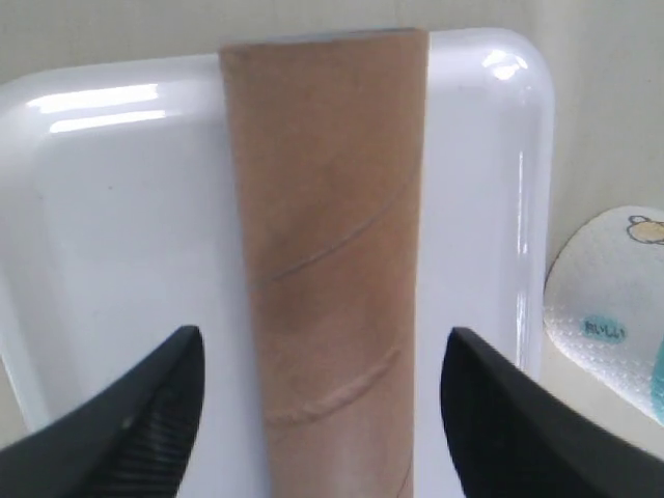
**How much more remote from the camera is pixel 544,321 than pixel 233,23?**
8.2 cm

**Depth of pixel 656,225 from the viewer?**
20.4 cm

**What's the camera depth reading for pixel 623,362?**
19.3 cm

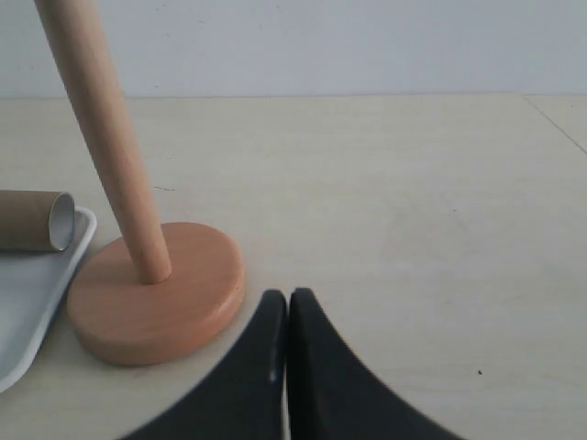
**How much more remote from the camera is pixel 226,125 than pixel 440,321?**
26.7 cm

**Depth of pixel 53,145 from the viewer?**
55.2 cm

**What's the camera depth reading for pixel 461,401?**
27.6 cm

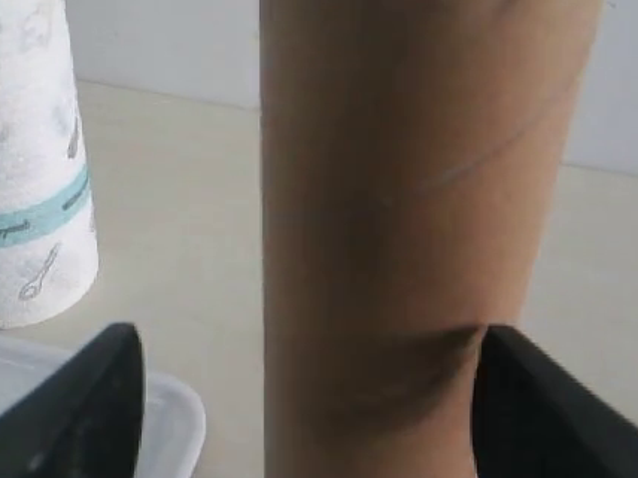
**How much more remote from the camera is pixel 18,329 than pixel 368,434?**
25.9 cm

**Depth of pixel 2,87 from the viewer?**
30.3 cm

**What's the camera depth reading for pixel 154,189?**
50.4 cm

